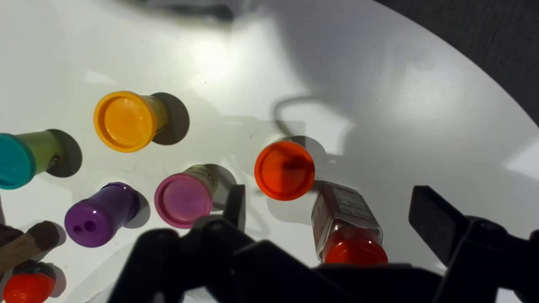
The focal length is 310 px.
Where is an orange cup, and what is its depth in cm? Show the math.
Pixel: (285, 164)
Edges: (254, 170), (314, 170)
Size in pixels = 314 − 254 = 60 px
Real size ≈ 5.0 cm
Depth = focal length × real size ÷ size in pixels = 310 × 5.0 ÷ 60 = 25.8 cm
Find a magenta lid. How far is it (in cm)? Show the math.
Pixel: (182, 198)
Edges: (165, 178), (196, 218)
Size in pixels = √((196 − 165)² + (218 − 178)²) = 51 px
Real size ≈ 4.5 cm
Depth = focal length × real size ÷ size in pixels = 310 × 4.5 ÷ 51 = 27.4 cm
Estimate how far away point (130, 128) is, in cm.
26.1
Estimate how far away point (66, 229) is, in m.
0.281
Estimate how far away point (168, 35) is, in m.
0.288
